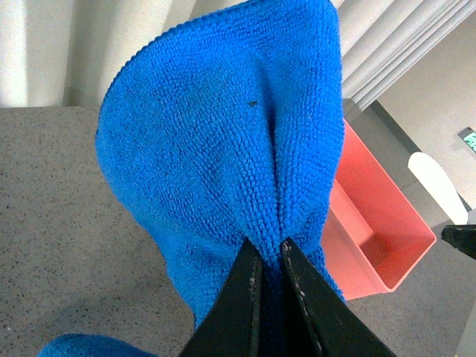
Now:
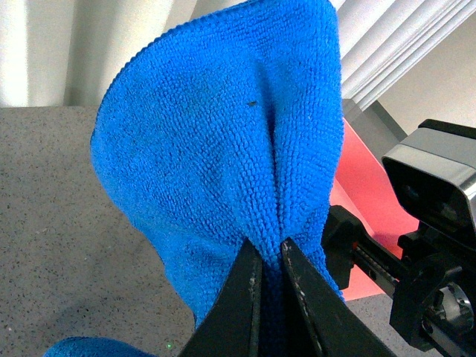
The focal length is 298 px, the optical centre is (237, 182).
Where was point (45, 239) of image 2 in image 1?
[45, 239]
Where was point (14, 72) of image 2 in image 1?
[13, 72]
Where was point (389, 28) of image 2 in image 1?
[388, 28]
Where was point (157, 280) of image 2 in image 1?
[156, 279]
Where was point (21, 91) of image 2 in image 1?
[21, 91]
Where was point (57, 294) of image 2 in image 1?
[56, 293]
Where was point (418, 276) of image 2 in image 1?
moved
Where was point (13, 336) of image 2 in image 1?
[12, 336]
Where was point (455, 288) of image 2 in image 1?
moved
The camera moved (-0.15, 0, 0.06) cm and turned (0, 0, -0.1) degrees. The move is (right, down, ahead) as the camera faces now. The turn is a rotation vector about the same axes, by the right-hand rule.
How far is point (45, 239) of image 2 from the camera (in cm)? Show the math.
In image 1: (45, 239)
Lens distortion: small
Corrected for the turn = (45, 239) rotated by (0, 0, 0.1) degrees = (45, 239)
Shift in x = 45 − 45 = 0 px, too small to triangulate
Depth by eye ≈ 32.0 cm
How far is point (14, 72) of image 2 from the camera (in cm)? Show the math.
In image 1: (13, 72)
Lens distortion: small
Corrected for the turn = (13, 72) rotated by (0, 0, 0.1) degrees = (13, 72)
Shift in x = 13 − 14 = -1 px, too small to triangulate
Depth by eye ≈ 35.5 cm
